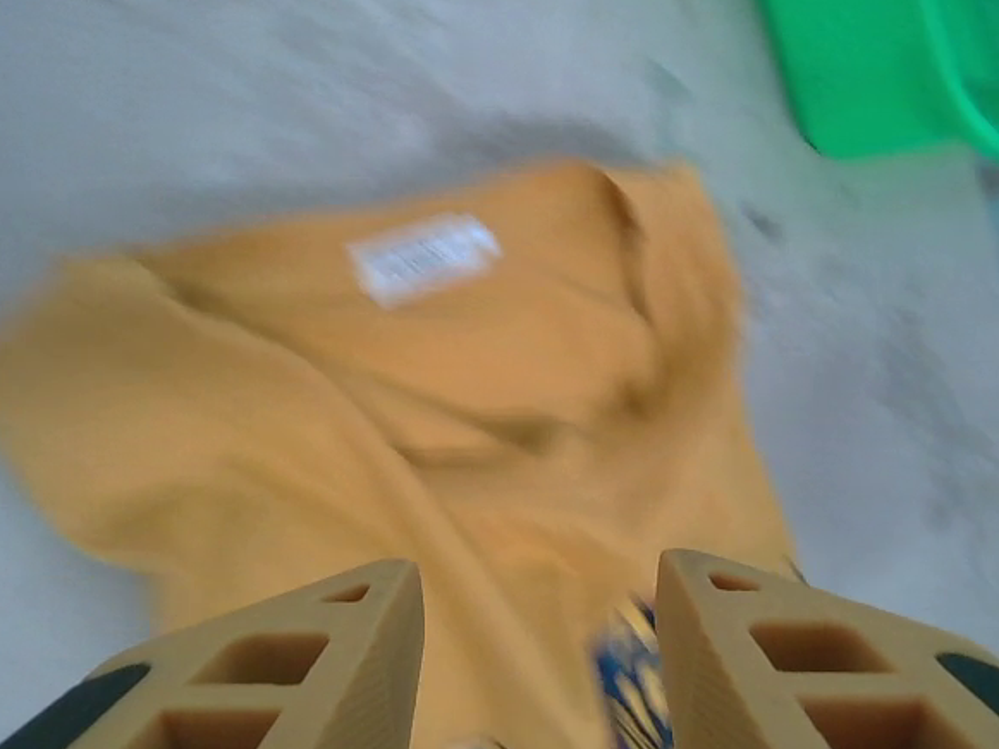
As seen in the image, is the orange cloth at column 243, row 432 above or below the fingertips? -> The orange cloth at column 243, row 432 appears above the fingertips in the image.
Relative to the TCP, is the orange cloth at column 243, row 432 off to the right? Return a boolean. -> false
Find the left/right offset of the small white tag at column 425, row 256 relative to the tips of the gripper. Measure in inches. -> To be in line with the small white tag at column 425, row 256, the fingertips should slide 1.4 in left.
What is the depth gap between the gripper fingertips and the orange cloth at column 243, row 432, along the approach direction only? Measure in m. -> The fingertips would come level with the orange cloth at column 243, row 432 after a forward move of 0.084 m.
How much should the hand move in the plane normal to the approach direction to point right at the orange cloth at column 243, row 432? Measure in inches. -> To center the orange cloth at column 243, row 432 on the tool axis, the gripper moves 3.2 in left and 1.3 in down.
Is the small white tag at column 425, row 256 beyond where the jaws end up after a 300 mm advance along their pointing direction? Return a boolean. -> false
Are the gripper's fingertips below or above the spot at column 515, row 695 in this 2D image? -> In the 2D image, the gripper's fingertips are above the spot at column 515, row 695.
